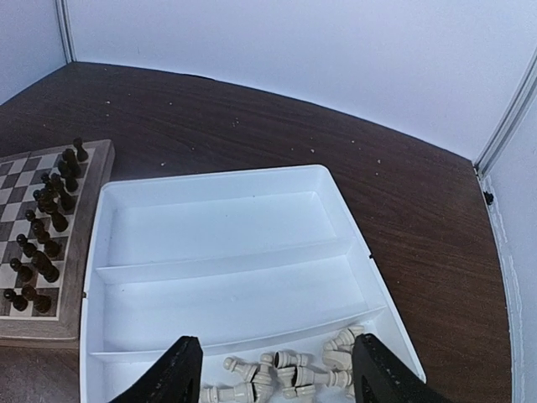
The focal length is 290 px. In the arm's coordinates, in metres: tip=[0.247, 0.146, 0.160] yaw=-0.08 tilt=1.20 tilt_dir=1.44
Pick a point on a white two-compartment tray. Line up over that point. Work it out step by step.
White two-compartment tray: at (248, 262)
Spot straight below the gripper: (258, 391)
Error right in the picture: about -0.011 m
Error up in the picture: about 0.124 m
Picture right, in the arm's axes = (cos(yaw), sin(yaw)) = (cos(-0.08), sin(-0.08)) = (0.997, -0.080)
Picture up, in the arm's axes = (-sin(yaw), cos(yaw)) = (0.080, 0.997)
Move = error right * picture right + error up * picture up = -0.011 * (0.997, -0.080) + 0.124 * (0.080, 0.997) = (-0.001, 0.125) m
Goal = tip + move = (0.247, 0.146) + (-0.001, 0.125) = (0.246, 0.271) m
Length of the move = sqrt((-0.001)^2 + 0.125^2) = 0.125 m
Lined up before moving (within 0.02 m)? 0.125 >= 0.02, so no
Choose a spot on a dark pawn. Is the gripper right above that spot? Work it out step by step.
Dark pawn: at (42, 301)
Spot straight below the gripper: (258, 391)
Error right in the picture: about -0.202 m
Error up in the picture: about 0.043 m
Picture right, in the arm's axes = (cos(yaw), sin(yaw)) = (cos(-0.08), sin(-0.08)) = (0.997, -0.080)
Picture up, in the arm's axes = (-sin(yaw), cos(yaw)) = (0.080, 0.997)
Move = error right * picture right + error up * picture up = -0.202 * (0.997, -0.080) + 0.043 * (0.080, 0.997) = (-0.198, 0.059) m
Goal = tip + move = (0.247, 0.146) + (-0.198, 0.059) = (0.049, 0.205) m
Length of the move = sqrt((-0.198)^2 + 0.059^2) = 0.207 m
Lined up (within 0.02 m)? 0.207 >= 0.02, so no
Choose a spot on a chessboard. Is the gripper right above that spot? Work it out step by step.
Chessboard: at (65, 289)
Spot straight below the gripper: (258, 391)
Error right in the picture: about -0.187 m
Error up in the picture: about 0.064 m
Picture right, in the arm's axes = (cos(yaw), sin(yaw)) = (cos(-0.08), sin(-0.08)) = (0.997, -0.080)
Picture up, in the arm's axes = (-sin(yaw), cos(yaw)) = (0.080, 0.997)
Move = error right * picture right + error up * picture up = -0.187 * (0.997, -0.080) + 0.064 * (0.080, 0.997) = (-0.181, 0.079) m
Goal = tip + move = (0.247, 0.146) + (-0.181, 0.079) = (0.066, 0.225) m
Length of the move = sqrt((-0.181)^2 + 0.079^2) = 0.197 m
Lined up (within 0.02 m)? 0.197 >= 0.02, so no
